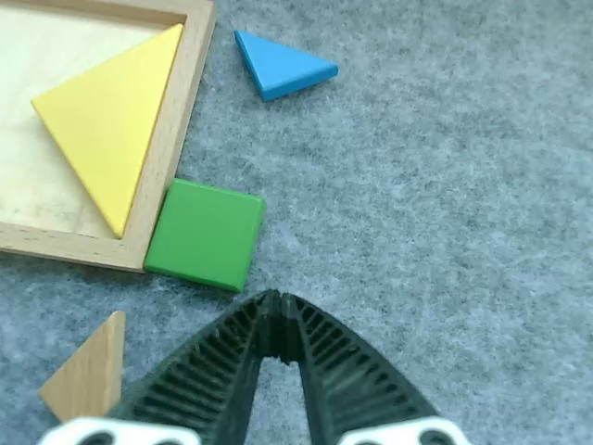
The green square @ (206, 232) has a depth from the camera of 151 mm.
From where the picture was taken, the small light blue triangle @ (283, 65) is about 175 mm away.
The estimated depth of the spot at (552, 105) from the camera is 186 mm.
